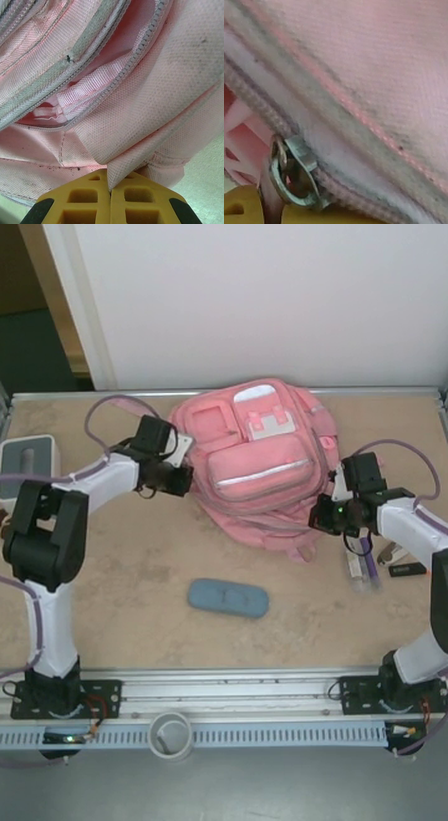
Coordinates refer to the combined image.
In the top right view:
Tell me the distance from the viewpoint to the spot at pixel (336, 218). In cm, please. About 8 cm
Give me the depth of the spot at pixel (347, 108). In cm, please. About 7 cm
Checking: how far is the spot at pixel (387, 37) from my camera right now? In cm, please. About 8 cm
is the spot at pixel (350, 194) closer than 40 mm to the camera Nope
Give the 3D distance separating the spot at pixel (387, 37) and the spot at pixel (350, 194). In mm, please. About 29 mm
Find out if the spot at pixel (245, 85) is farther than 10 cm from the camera Nope
